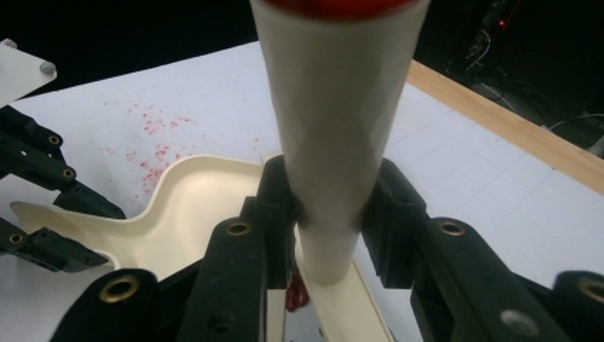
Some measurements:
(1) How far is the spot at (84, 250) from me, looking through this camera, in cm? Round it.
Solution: 18
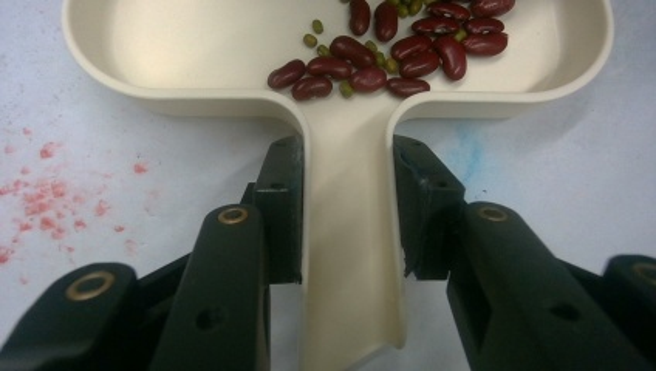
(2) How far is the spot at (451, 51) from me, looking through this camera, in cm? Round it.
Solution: 11
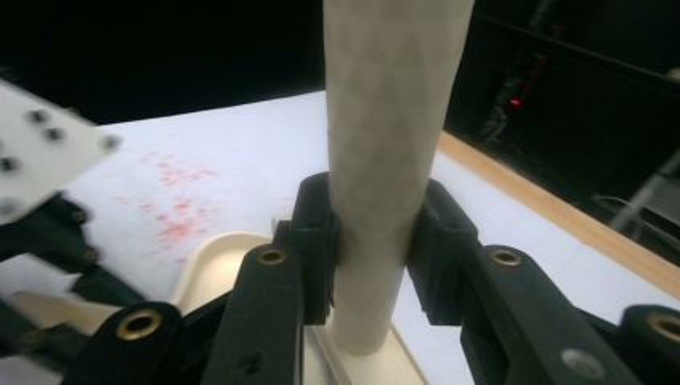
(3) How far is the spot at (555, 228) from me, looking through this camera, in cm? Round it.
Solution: 37
